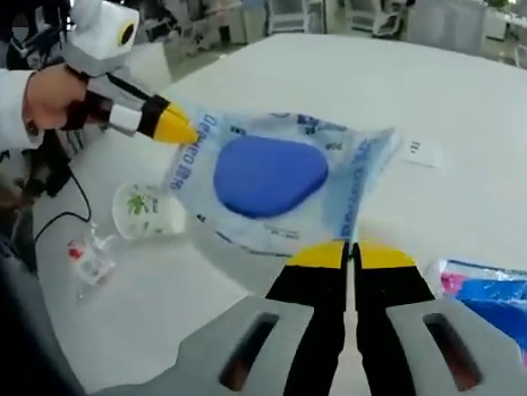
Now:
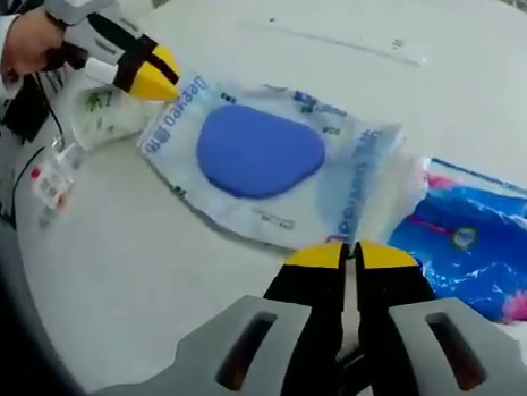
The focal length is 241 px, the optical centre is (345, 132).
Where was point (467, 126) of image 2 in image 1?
[476, 224]
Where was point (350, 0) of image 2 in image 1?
[366, 92]
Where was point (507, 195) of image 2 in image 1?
[507, 280]
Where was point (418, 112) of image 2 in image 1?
[435, 219]
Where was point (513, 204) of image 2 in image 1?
[512, 287]
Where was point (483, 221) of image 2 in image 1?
[485, 309]
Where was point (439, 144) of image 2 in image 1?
[452, 246]
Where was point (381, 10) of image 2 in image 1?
[396, 104]
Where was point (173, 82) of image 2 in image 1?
moved
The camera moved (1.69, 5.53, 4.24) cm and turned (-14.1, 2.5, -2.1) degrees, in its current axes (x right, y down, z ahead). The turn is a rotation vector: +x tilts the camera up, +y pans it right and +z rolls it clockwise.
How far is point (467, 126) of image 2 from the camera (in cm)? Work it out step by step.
Match in image 1: (476, 224)
Lens distortion: too large to triangulate
Depth ≈ 20.9 cm
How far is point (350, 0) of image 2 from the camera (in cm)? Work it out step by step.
Match in image 1: (366, 92)
Lens distortion: too large to triangulate
Depth ≈ 40.6 cm
